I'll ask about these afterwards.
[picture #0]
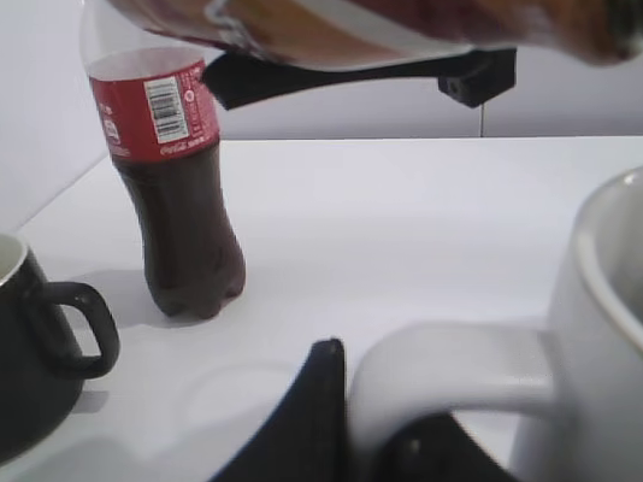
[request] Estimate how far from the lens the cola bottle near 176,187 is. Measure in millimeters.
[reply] Approximately 331 mm.
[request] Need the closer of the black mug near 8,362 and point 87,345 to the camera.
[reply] The black mug near 8,362.
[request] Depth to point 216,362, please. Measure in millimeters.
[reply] Approximately 342 mm.
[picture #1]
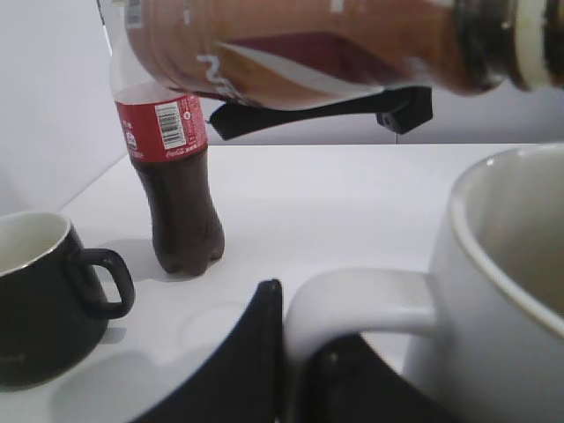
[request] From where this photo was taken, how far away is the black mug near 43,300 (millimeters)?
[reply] Approximately 272 mm.
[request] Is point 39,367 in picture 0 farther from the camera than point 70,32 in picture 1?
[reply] No.
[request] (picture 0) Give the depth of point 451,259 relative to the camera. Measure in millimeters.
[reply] Approximately 407 mm.
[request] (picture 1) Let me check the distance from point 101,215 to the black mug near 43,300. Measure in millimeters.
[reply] Approximately 218 mm.
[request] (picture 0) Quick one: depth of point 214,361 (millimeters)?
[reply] Approximately 343 mm.
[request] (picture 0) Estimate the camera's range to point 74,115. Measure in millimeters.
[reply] Approximately 578 mm.
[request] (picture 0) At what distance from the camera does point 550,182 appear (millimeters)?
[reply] Approximately 492 mm.
